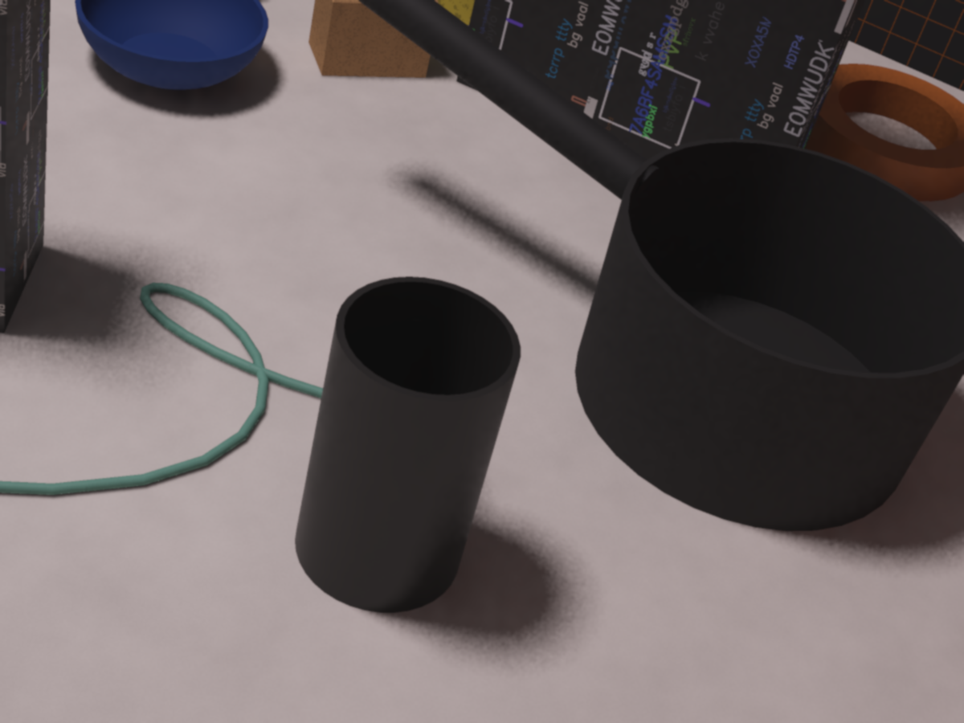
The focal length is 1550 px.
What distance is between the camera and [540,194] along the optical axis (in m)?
0.847

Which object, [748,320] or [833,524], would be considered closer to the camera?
[833,524]

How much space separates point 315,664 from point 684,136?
16.36 inches

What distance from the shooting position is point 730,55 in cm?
83.3

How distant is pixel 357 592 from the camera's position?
59.9 centimetres

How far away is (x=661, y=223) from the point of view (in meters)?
0.757

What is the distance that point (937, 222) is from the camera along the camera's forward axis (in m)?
0.728

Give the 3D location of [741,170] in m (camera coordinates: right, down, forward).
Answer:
(0.126, -0.093, 0.756)

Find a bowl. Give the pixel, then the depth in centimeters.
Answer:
[174, 38], 88.2 centimeters

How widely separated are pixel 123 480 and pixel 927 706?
1.105 feet

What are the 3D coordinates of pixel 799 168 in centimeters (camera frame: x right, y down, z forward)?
(15.5, -9.4, 75.5)

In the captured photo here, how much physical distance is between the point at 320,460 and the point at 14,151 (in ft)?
0.611

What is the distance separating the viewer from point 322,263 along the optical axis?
30.00 inches

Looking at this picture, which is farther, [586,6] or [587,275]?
[586,6]

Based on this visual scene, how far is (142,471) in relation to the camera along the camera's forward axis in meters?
0.635

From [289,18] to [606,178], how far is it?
30.5 centimetres

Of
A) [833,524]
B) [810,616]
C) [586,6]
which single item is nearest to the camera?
[810,616]

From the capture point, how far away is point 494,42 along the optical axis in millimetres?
891
